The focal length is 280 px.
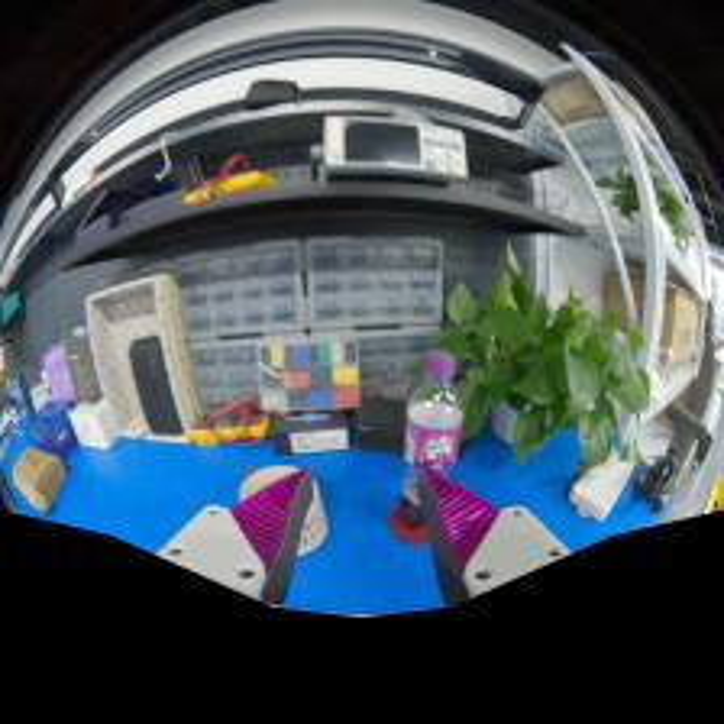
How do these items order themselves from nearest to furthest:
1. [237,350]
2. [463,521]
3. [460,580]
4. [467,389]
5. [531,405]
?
[460,580]
[463,521]
[467,389]
[531,405]
[237,350]

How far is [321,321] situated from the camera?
1.810 ft

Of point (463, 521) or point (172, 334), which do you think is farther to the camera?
point (172, 334)

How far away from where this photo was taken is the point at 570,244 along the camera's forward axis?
0.765 metres

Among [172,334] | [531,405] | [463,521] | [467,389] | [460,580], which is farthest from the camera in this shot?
[172,334]

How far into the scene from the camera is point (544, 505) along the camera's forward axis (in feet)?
1.063

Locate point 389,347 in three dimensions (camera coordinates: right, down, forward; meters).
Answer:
(0.056, -0.029, 0.597)

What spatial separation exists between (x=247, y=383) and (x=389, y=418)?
0.319m

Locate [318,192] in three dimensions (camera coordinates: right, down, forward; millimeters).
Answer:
(-64, -243, 353)

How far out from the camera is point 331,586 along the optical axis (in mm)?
244

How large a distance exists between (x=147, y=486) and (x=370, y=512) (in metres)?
0.403

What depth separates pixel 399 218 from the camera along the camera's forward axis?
653mm

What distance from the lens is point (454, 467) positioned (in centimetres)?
44.6

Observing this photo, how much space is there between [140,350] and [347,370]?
1.388ft

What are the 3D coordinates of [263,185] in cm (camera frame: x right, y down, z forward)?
(-17.1, -30.1, 39.6)

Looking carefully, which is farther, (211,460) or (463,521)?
(211,460)

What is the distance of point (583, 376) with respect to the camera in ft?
0.790

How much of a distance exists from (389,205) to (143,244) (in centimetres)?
62.7

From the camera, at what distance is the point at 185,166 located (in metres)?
0.407

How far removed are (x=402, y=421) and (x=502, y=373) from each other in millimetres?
202

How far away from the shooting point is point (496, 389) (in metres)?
0.346

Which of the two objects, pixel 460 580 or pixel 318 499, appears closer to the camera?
pixel 460 580

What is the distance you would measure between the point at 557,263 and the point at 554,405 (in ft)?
2.477
